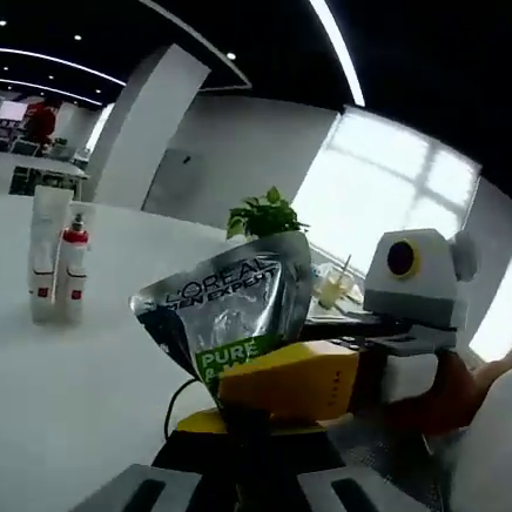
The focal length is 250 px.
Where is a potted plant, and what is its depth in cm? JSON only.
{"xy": [264, 214], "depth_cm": 110.5}
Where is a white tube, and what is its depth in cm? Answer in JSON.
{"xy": [49, 256], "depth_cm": 25.1}
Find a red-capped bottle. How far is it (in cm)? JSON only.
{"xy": [76, 260], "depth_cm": 28.2}
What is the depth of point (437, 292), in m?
0.116
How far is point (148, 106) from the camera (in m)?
1.969
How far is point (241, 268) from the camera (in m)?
0.123
